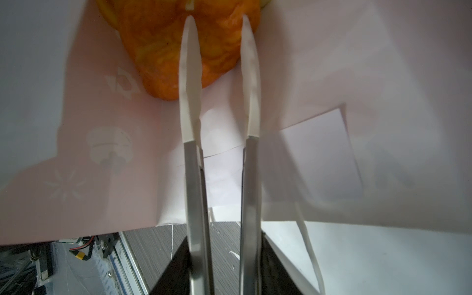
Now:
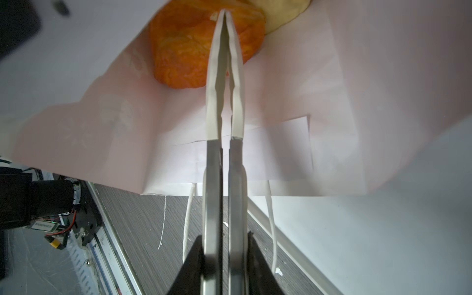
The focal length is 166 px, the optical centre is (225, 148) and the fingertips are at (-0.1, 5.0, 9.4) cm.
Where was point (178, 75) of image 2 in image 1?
[167, 87]
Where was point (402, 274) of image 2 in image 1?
out of view
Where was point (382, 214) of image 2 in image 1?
out of view
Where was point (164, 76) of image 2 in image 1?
[155, 90]
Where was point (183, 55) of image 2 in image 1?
[165, 63]
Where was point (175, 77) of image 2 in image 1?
[164, 89]
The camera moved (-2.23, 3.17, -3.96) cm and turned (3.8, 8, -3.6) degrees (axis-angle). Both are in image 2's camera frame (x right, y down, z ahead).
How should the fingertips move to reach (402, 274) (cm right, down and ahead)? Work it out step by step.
Same point in image 1: out of view, so can't triangulate
Depth ≈ 14.5 cm
Right of the camera ≈ 15.6 cm
Down from the camera ≈ 10.3 cm
From the fingertips = (right, down, depth) − fingertips = (15.6, 10.3, 14.5) − (-0.1, 5.0, 9.4) = (15.7, 5.3, 5.1) cm
Would closing now pinch that exact spot? no
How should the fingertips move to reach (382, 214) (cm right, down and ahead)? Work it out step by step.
Same point in image 1: out of view, so can't triangulate
Depth ≈ 15.4 cm
Right of the camera ≈ 14.7 cm
Down from the camera ≈ 5.7 cm
From the fingertips = (right, down, depth) − fingertips = (14.7, 5.7, 15.4) − (-0.1, 5.0, 9.4) = (14.8, 0.7, 6.0) cm
Would closing now pinch that exact spot? no
